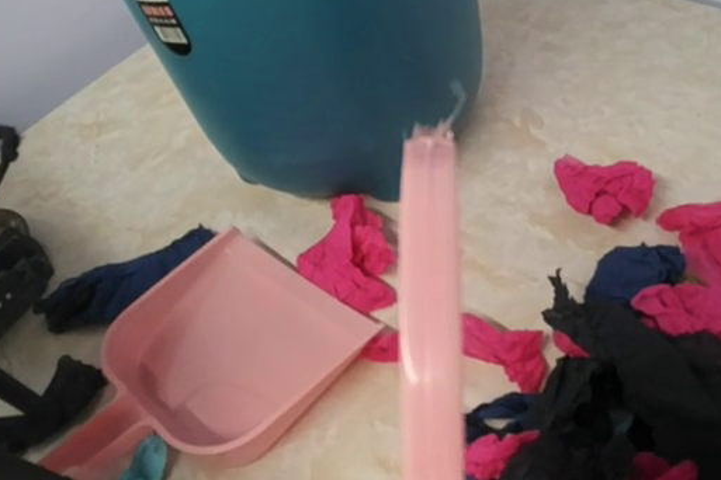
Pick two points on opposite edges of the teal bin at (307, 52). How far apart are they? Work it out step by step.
Real size ≈ 19.8 cm
Edges: (167, 70), (479, 70)
Size in the image = 479 − 167 = 312 px
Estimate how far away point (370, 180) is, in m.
0.46
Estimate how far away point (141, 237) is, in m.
0.51
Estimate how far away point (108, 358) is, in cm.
40.0
